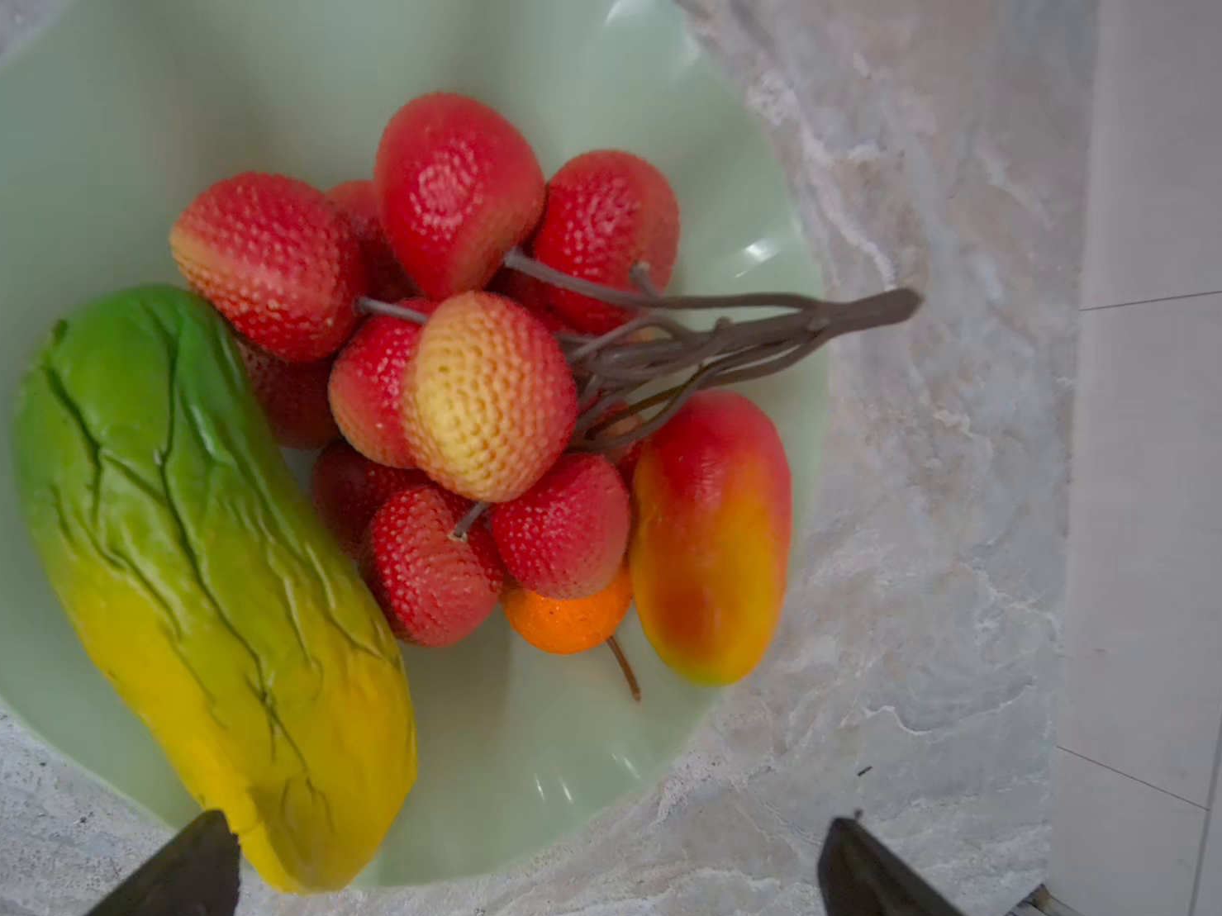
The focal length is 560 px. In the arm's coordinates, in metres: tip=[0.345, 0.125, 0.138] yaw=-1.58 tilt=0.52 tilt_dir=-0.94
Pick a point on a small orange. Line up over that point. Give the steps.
Small orange: pixel (559, 624)
Going straight down, the gripper lands at: (386, 624)
Gap right in the image: about 0.040 m
Gap up in the image: about 0.012 m
Image right, in the arm's axes = (cos(yaw), sin(yaw)) = (cos(-1.58), sin(-1.58)) = (-0.009, -1.000)
Image up, in the arm's axes = (-sin(yaw), cos(yaw)) = (1.000, -0.009)
Move = gap right * image right + gap up * image up = 0.040 * (-0.009, -1.000) + 0.012 * (1.000, -0.009) = (0.012, -0.040) m
Target = tip + move = (0.345, 0.125) + (0.012, -0.040) = (0.357, 0.085) m
Distance to move = sqrt(0.012^2 + (-0.040)^2) = 0.042 m
Lined up before moving (within 0.02 m)? 0.042 >= 0.02, so no
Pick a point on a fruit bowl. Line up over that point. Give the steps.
Fruit bowl: pixel (152, 97)
Going straight down, the gripper lands at: (386, 624)
Gap right in the image: about -0.051 m
Gap up in the image: about 0.128 m
Image right, in the arm's axes = (cos(yaw), sin(yaw)) = (cos(-1.58), sin(-1.58)) = (-0.009, -1.000)
Image up, in the arm's axes = (-sin(yaw), cos(yaw)) = (1.000, -0.009)
Move = gap right * image right + gap up * image up = -0.051 * (-0.009, -1.000) + 0.128 * (1.000, -0.009) = (0.128, 0.050) m
Target = tip + move = (0.345, 0.125) + (0.128, 0.050) = (0.473, 0.175) m
Distance to move = sqrt(0.128^2 + 0.050^2) = 0.137 m
Lined up before moving (within 0.02 m)? 0.137 >= 0.02, so no
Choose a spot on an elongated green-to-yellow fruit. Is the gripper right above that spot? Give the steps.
Elongated green-to-yellow fruit: pixel (224, 614)
Going straight down, the gripper lands at: (386, 624)
Gap right in the image: about -0.044 m
Gap up in the image: about 0.034 m
Image right, in the arm's axes = (cos(yaw), sin(yaw)) = (cos(-1.58), sin(-1.58)) = (-0.009, -1.000)
Image up, in the arm's axes = (-sin(yaw), cos(yaw)) = (1.000, -0.009)
Move = gap right * image right + gap up * image up = -0.044 * (-0.009, -1.000) + 0.034 * (1.000, -0.009) = (0.034, 0.044) m
Target = tip + move = (0.345, 0.125) + (0.034, 0.044) = (0.379, 0.169) m
Distance to move = sqrt(0.034^2 + 0.044^2) = 0.056 m
Lined up (within 0.02 m)? 0.056 >= 0.02, so no
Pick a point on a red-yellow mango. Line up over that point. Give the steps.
Red-yellow mango: pixel (714, 490)
Going straight down, the gripper lands at: (386, 624)
Gap right in the image: about 0.072 m
Gap up in the image: about 0.051 m
Image right, in the arm's axes = (cos(yaw), sin(yaw)) = (cos(-1.58), sin(-1.58)) = (-0.009, -1.000)
Image up, in the arm's axes = (-sin(yaw), cos(yaw)) = (1.000, -0.009)
Move = gap right * image right + gap up * image up = 0.072 * (-0.009, -1.000) + 0.051 * (1.000, -0.009) = (0.050, -0.072) m
Target = tip + move = (0.345, 0.125) + (0.050, -0.072) = (0.395, 0.053) m
Distance to move = sqrt(0.050^2 + (-0.072)^2) = 0.088 m
Lined up before moving (within 0.02 m)? 0.088 >= 0.02, so no
